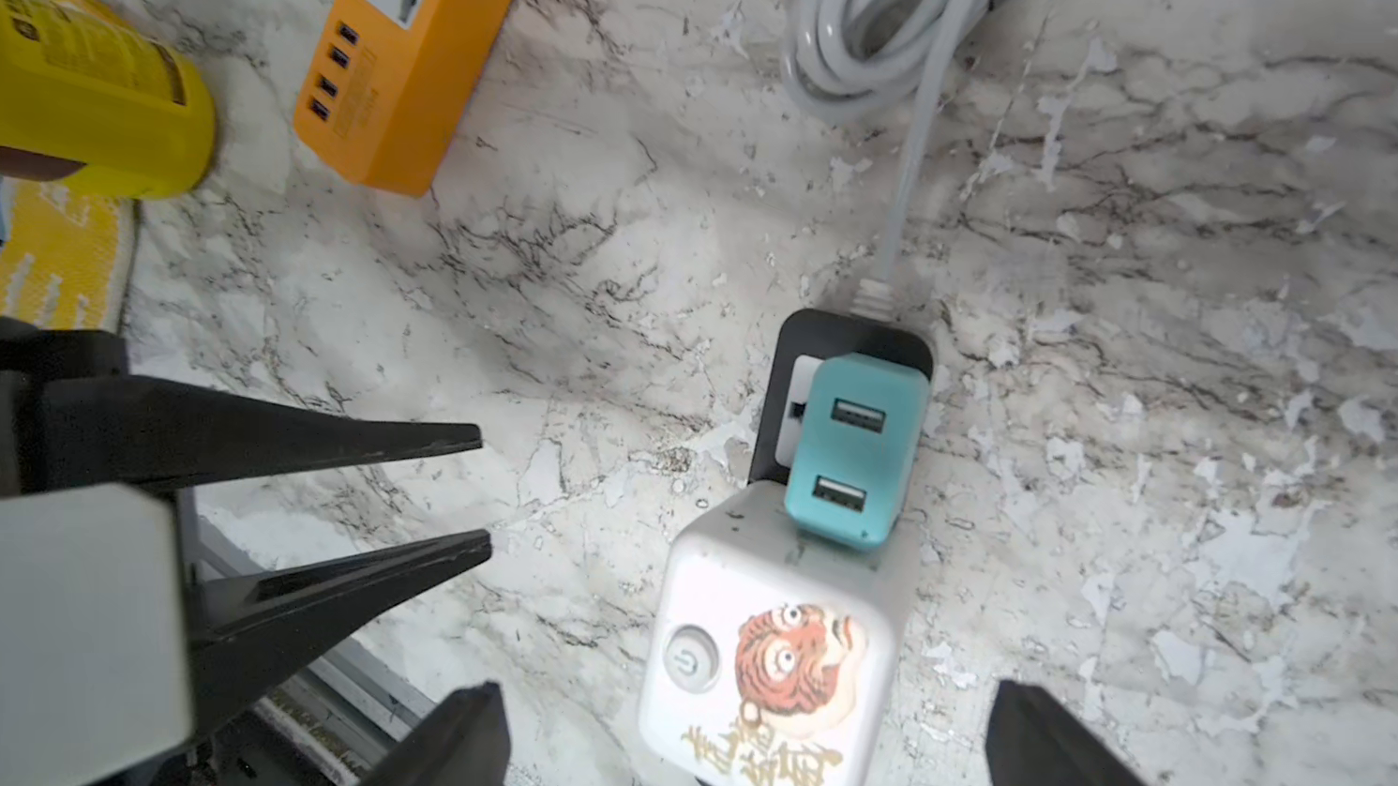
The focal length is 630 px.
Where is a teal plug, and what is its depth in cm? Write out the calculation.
Pixel: (870, 396)
Edge pixels: (833, 539), (878, 359)
Size in pixels = √((878 - 833)² + (539 - 359)²) = 186 px
Real size ≈ 4.2 cm
Distance = focal length · real size / size in pixels = 630 · 4.2 / 186 = 14.2 cm
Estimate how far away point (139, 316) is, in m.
0.350
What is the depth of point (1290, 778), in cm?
19.0
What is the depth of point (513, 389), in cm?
27.3
